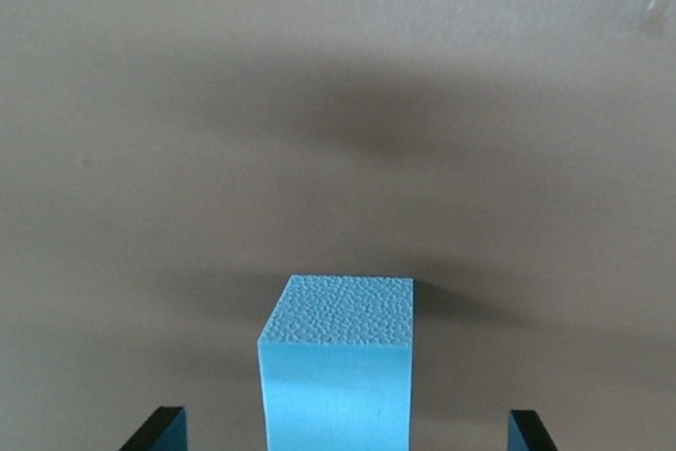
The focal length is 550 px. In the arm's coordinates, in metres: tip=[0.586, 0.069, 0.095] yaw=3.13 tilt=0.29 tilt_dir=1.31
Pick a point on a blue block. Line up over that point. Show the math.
Blue block: at (340, 368)
Spot straight below the gripper: (377, 265)
Offset right in the image ≈ -0.010 m
Offset up in the image ≈ -0.014 m
Image right, in the arm's axes = (cos(yaw), sin(yaw)) = (cos(3.13), sin(3.13)) = (-1.000, 0.012)
Image up, in the arm's axes = (-sin(yaw), cos(yaw)) = (-0.012, -1.000)
Move = offset right · image right + offset up · image up = -0.010 · (-1.000, 0.012) + (-0.014) · (-0.012, -1.000) = (0.010, 0.014) m
Goal = tip + move = (0.586, 0.069) + (0.010, 0.014) = (0.596, 0.083) m
Distance to move = √(0.010² + 0.014²) = 0.017 m
Lined up to begin with (within 0.02 m)? 0.017 < 0.02, so yes
